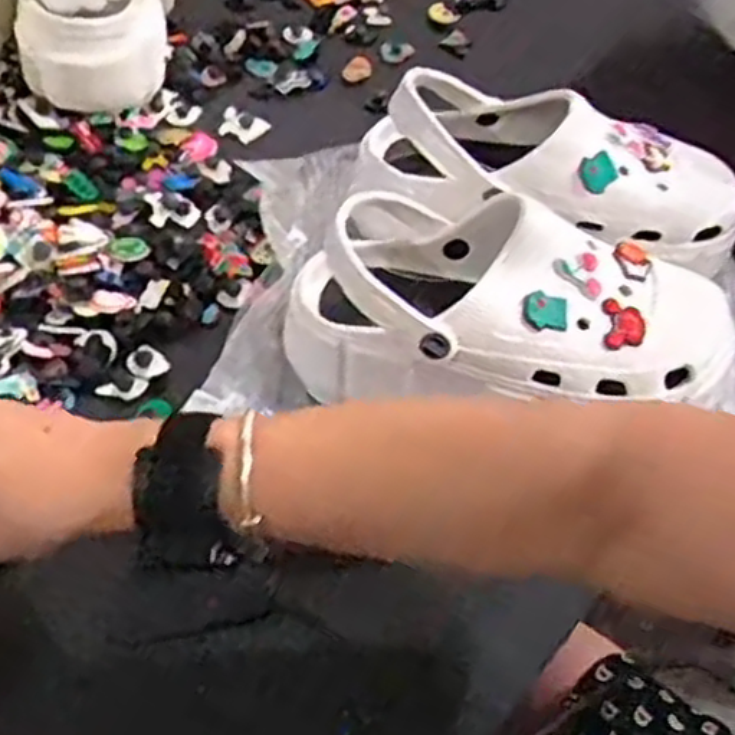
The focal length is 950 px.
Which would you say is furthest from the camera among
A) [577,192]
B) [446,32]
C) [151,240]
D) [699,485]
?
[446,32]

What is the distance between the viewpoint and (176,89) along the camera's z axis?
740mm

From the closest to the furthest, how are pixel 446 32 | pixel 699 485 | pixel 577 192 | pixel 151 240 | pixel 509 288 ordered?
1. pixel 699 485
2. pixel 509 288
3. pixel 577 192
4. pixel 151 240
5. pixel 446 32

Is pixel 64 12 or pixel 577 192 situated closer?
pixel 577 192

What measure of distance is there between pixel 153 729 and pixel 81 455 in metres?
0.251

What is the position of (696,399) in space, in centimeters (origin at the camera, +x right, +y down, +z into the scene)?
(18.0, 1.7, 51.3)

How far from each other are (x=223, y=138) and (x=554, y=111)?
0.255m

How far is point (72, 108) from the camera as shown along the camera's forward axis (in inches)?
27.62

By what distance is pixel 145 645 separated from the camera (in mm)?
583

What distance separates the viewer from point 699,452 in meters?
0.377

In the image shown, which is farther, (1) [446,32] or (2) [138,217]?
(1) [446,32]

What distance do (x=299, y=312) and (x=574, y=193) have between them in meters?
0.188

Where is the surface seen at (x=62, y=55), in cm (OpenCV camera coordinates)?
(-21.4, -21.9, 67.0)

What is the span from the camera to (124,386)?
0.565 meters

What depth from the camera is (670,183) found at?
0.593 meters

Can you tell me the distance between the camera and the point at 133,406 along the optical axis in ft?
1.832

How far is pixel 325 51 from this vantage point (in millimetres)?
797

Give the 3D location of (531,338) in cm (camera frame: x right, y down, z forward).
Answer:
(8.7, -1.5, 50.0)

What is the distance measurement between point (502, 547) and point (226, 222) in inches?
13.77

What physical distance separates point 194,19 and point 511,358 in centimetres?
48.3

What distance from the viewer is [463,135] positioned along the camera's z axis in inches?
25.43
